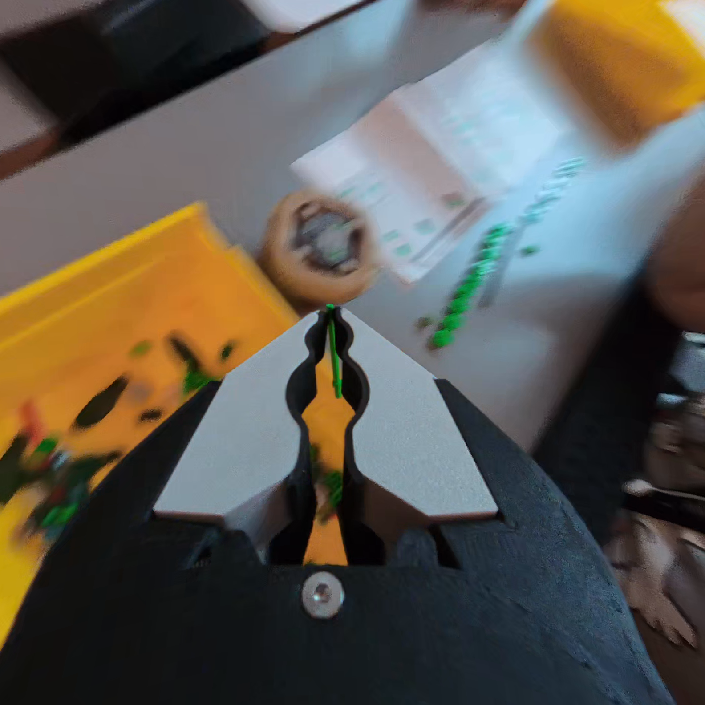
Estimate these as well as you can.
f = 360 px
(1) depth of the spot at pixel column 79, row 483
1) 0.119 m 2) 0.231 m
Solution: 2
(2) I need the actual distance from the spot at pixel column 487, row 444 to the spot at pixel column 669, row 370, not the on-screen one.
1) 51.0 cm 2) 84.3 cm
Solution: 1
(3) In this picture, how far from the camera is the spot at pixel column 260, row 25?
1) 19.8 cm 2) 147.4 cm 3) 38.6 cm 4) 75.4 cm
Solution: 3
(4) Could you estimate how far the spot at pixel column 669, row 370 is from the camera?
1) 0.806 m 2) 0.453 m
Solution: 2
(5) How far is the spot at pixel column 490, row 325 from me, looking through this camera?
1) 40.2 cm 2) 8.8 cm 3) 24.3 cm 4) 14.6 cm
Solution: 1
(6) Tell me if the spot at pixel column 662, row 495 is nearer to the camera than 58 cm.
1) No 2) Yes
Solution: 2
